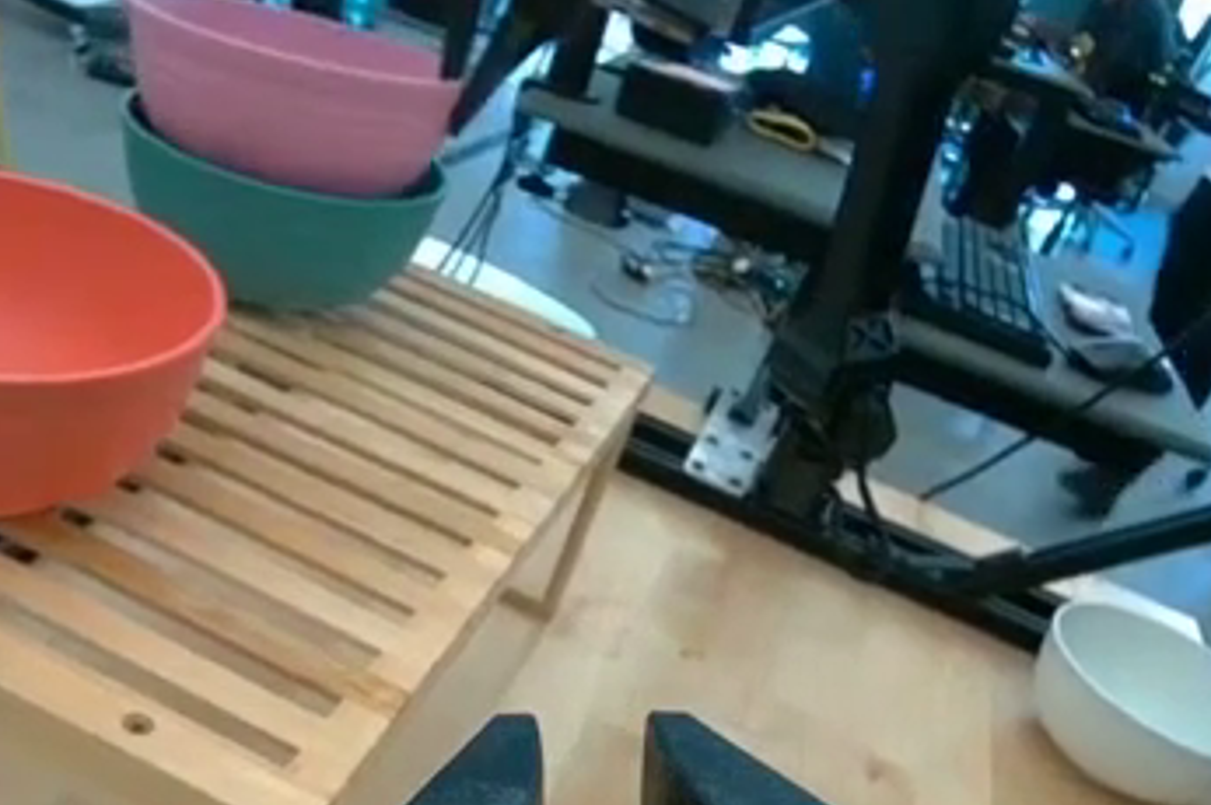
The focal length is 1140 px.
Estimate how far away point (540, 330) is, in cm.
60.4
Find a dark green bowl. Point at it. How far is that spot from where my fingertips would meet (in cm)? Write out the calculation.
Where the fingertips would meet: at (601, 773), depth ~ 11.0 cm
Dark green bowl: at (285, 232), depth ~ 47.8 cm
Ahead = object depth - fingertip depth = 47.8 - 11.0 = 36.8 cm
Right of the fingertips ~ -9.9 cm
Down from the fingertips ~ -16.4 cm
Total distance = sqrt(ahead**2 + right**2 + down**2) = sqrt(36.8**2 + (-9.9)**2 + (-16.4)**2) = 41.5 cm
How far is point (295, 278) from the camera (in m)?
0.501
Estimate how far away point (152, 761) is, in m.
0.298
